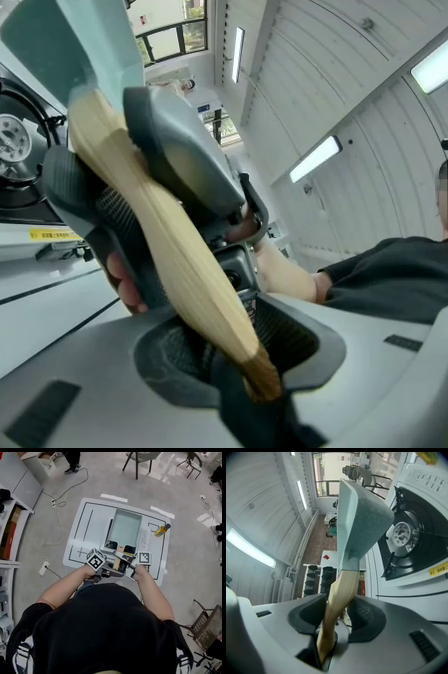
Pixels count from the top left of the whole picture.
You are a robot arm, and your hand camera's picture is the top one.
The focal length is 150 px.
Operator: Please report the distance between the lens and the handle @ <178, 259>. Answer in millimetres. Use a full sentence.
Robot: The z-distance from the camera to the handle @ <178, 259> is 62 millimetres.
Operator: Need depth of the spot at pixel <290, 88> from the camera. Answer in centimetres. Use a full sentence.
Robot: The spot at pixel <290, 88> appears at a camera distance of 161.1 centimetres.
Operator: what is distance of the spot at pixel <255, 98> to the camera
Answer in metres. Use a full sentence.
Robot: The camera is separated from the spot at pixel <255, 98> by 2.413 metres.
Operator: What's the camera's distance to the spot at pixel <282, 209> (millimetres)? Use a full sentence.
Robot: From the viewpoint of this photo, the spot at pixel <282, 209> is 3281 millimetres away.
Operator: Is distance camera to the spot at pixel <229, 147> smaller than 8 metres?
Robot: yes
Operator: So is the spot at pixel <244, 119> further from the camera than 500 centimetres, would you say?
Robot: no
